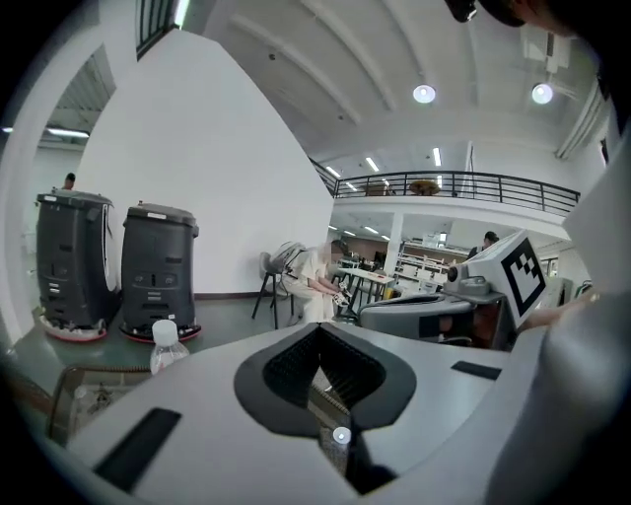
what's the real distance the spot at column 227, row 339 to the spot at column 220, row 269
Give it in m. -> 0.951
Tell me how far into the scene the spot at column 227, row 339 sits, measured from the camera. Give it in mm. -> 1120
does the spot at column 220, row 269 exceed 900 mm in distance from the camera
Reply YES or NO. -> YES
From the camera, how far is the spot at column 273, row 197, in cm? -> 209.4
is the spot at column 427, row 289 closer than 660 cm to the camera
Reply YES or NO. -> YES
